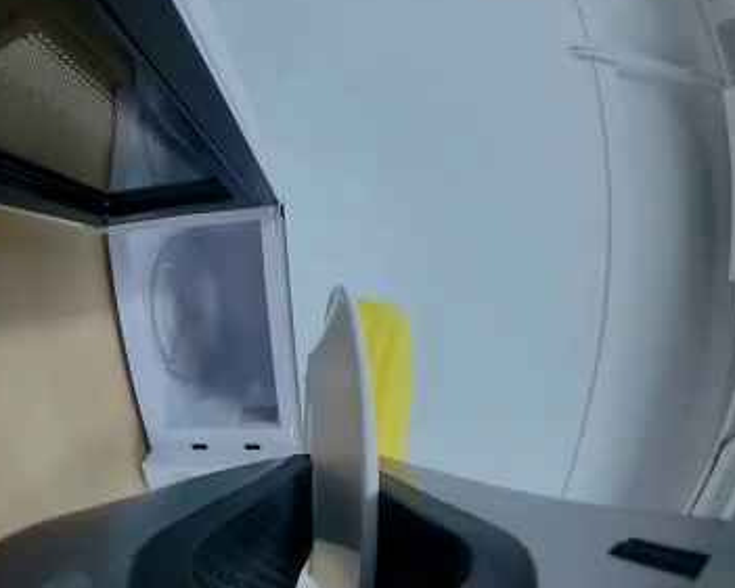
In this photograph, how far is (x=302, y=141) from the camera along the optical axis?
2.669 feet

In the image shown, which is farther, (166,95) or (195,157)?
(195,157)

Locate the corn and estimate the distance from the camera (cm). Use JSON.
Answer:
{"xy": [388, 377], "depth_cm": 13.0}

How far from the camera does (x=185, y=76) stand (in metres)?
0.102

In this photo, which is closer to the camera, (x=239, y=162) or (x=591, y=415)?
(x=239, y=162)

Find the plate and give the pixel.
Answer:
(338, 440)

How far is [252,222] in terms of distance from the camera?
35.9cm

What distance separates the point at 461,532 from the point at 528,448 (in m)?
1.398

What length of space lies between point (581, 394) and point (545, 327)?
1.272 feet

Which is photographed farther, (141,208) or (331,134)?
(331,134)

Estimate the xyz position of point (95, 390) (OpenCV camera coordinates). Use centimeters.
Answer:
(-30.5, 11.1, 26.9)

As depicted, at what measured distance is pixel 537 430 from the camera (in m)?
1.149

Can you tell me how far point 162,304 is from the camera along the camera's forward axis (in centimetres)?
35.5

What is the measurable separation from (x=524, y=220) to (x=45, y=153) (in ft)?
3.629

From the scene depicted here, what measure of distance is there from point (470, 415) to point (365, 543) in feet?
3.678

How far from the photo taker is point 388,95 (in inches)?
32.68

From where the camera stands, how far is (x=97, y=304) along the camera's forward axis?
0.954 ft

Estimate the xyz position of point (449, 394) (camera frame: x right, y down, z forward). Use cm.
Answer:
(28.0, 33.6, 104.0)

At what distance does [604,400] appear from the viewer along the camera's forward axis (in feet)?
3.920
